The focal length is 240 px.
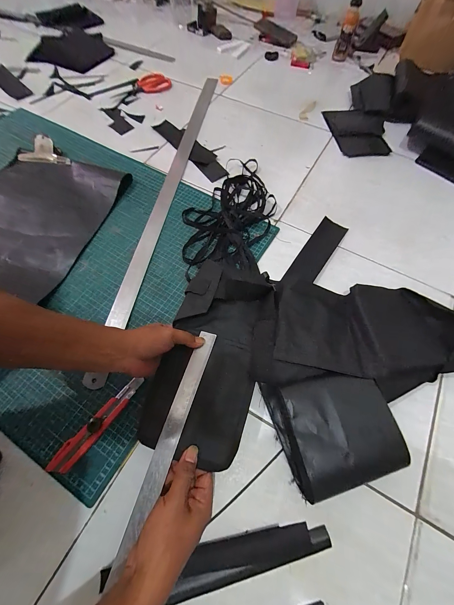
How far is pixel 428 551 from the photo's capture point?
0.319 m

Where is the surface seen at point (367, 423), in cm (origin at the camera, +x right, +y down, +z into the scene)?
(20.1, 17.3, 33.7)

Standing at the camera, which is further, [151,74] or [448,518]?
[151,74]

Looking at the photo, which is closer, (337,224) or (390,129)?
(337,224)

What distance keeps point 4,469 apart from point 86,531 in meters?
0.156

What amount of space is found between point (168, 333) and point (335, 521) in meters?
0.354

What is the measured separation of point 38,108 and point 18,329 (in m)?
0.853

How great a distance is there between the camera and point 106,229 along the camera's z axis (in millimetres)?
540

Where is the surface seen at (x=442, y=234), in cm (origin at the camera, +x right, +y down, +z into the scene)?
(49.9, -15.9, 54.7)

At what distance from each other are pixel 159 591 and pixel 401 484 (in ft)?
1.148

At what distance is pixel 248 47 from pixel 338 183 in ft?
2.392

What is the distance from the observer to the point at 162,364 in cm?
36.1

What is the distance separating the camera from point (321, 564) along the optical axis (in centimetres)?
30.9

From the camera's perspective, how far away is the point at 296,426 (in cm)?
33.5

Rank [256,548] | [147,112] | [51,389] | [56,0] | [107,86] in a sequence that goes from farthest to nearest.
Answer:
[56,0]
[107,86]
[147,112]
[51,389]
[256,548]

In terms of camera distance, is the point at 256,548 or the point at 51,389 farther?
the point at 51,389

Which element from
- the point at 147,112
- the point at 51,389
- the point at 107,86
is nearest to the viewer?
the point at 51,389

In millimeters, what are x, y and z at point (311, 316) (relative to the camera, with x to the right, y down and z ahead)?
(155, 26, 431)

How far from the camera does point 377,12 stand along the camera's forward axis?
934 mm

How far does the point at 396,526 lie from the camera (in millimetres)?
332

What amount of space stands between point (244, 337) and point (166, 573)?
28.2 centimetres

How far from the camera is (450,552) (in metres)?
0.318

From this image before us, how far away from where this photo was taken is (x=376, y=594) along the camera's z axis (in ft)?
0.978
